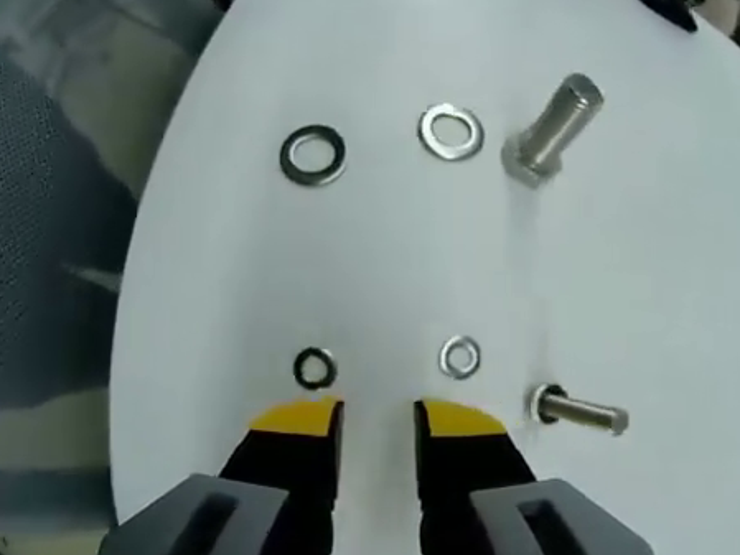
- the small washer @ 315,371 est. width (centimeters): 1.9
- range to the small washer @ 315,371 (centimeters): 14.2
